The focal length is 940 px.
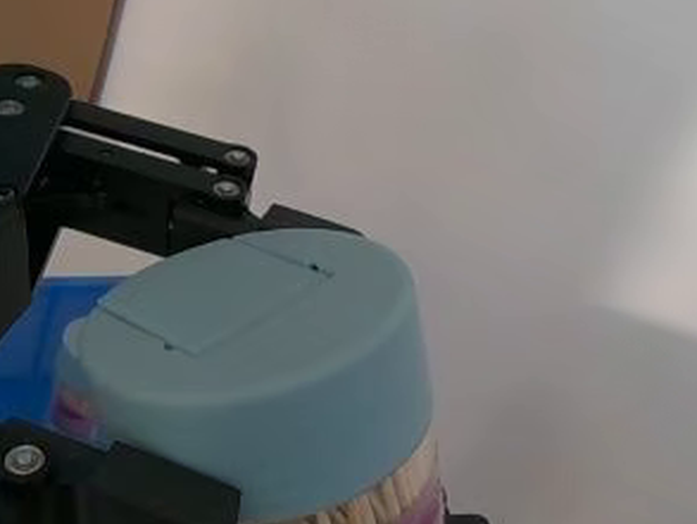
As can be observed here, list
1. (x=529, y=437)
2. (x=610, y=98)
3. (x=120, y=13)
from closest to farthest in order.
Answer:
(x=610, y=98) → (x=529, y=437) → (x=120, y=13)

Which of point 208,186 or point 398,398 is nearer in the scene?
point 398,398

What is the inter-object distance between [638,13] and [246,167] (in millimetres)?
344

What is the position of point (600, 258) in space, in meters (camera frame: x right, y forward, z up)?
(0.127, 0.481, 0.002)

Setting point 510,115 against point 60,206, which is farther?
point 510,115

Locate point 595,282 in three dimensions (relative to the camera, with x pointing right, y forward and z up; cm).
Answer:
(12.5, 48.4, -1.0)

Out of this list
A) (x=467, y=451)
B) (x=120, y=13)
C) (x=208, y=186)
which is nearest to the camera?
(x=208, y=186)

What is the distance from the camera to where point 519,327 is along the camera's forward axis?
0.52m

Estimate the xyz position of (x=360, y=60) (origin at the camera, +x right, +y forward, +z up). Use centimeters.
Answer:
(0.7, 62.1, 13.3)

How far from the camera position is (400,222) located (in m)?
0.59

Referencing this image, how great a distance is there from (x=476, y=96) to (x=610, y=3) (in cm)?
9.5

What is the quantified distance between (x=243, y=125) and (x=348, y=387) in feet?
2.06

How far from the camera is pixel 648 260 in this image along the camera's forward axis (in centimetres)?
46.0

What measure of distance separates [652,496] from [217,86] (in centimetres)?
46.7

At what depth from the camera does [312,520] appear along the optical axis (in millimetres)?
120

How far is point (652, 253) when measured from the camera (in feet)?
1.51

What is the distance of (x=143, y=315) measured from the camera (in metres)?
0.13

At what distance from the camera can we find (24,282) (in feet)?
0.54

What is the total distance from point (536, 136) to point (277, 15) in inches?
10.34

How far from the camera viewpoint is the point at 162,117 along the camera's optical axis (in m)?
0.83

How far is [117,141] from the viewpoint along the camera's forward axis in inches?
6.90

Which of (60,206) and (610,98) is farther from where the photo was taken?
(610,98)

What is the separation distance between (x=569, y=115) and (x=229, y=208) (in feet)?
1.17
